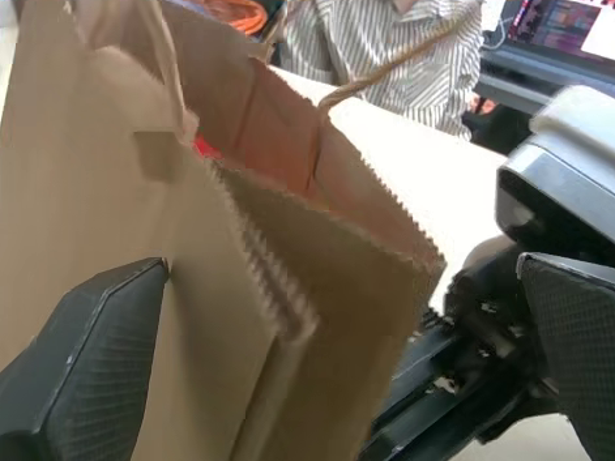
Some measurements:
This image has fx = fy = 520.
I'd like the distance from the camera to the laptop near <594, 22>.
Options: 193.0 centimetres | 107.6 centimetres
107.6 centimetres
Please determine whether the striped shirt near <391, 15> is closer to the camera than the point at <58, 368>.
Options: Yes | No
No
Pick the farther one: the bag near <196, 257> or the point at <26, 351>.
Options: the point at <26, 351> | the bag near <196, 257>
the bag near <196, 257>
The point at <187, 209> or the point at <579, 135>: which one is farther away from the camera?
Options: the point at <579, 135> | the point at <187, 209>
the point at <579, 135>
